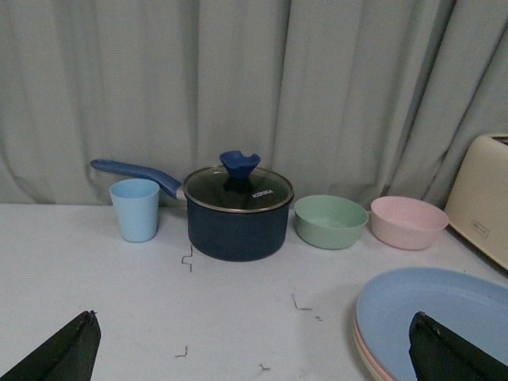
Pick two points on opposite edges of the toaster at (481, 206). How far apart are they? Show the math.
Actual size ~ 18.3 cm
Endpoints: (481, 136), (481, 251)
Size in pixels = 251 - 136 = 115 px
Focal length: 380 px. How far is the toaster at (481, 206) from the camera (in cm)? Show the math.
Distance from the camera = focal length * actual size / size in pixels = 380 * 18.3 / 115 = 60.5 cm
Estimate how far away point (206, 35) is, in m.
0.53
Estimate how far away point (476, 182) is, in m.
0.60
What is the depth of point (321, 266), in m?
0.57
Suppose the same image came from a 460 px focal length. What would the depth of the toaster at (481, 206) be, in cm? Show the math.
Distance from the camera = focal length * actual size / size in pixels = 460 * 18.3 / 115 = 73.2 cm
